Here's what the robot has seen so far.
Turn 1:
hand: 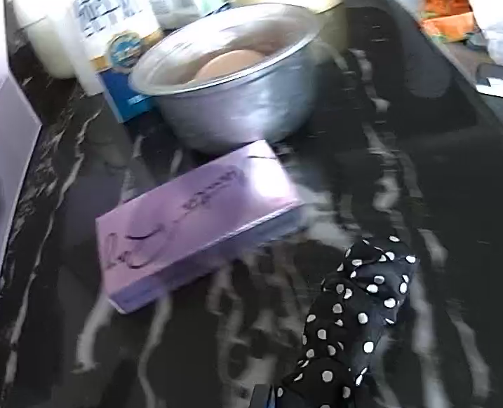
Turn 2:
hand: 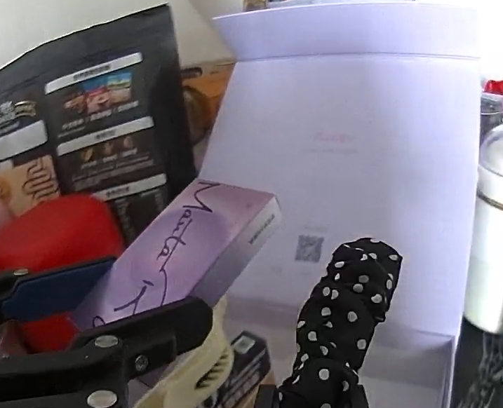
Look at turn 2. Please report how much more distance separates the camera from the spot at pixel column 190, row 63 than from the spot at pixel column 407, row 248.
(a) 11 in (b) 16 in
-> a
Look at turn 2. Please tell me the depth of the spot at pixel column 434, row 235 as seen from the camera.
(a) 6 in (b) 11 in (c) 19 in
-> b
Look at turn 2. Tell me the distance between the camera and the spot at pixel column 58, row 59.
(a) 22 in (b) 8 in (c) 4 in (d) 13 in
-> d
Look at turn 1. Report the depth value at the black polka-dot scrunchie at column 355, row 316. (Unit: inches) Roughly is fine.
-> 5 in.
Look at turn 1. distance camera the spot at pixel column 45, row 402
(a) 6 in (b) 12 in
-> a
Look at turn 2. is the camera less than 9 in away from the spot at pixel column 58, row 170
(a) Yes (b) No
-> b
